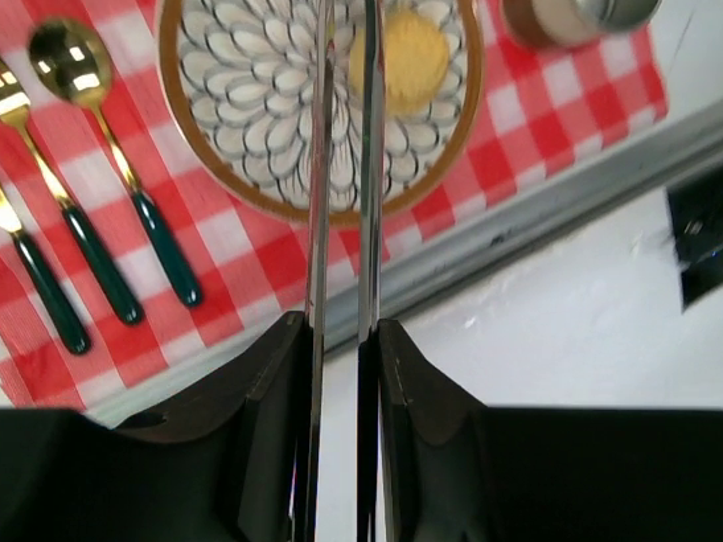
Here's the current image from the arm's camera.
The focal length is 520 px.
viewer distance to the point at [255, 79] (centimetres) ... 32.4
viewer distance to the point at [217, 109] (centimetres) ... 31.4
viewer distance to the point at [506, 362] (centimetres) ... 43.9
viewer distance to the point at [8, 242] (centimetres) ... 30.2
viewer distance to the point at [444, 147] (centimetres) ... 35.4
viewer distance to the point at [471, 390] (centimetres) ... 43.2
